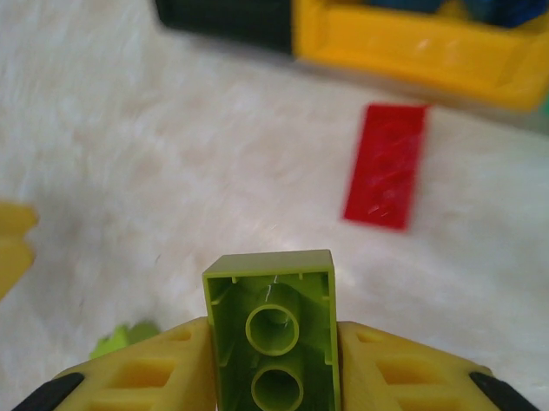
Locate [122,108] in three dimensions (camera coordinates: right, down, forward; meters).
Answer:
(-0.131, -0.083, 0.292)

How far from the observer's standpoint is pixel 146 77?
11.33 inches

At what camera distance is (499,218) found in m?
0.166

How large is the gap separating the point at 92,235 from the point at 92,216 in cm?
1.6

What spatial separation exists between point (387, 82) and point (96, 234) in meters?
0.241

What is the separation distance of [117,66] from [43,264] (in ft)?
0.612

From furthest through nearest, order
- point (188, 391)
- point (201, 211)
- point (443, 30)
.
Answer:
point (201, 211), point (443, 30), point (188, 391)

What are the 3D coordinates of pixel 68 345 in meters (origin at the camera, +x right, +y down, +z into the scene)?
(-0.160, 0.109, 0.260)

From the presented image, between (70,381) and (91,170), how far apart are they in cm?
26.6

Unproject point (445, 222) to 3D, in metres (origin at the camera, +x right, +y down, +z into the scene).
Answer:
(0.088, 0.009, 0.175)

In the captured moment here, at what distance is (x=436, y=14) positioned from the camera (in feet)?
0.609

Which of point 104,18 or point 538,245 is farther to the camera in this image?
point 104,18

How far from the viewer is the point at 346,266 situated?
0.190 meters

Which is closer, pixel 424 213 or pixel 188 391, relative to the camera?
pixel 188 391

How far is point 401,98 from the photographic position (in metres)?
0.197

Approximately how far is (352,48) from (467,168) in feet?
0.281

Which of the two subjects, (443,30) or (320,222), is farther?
(320,222)

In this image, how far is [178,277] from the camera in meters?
0.233

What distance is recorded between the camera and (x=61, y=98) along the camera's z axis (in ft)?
1.087

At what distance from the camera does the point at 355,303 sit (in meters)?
0.184

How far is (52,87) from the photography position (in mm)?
341

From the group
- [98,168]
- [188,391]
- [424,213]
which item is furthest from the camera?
[98,168]

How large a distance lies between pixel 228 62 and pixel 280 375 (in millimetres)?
226
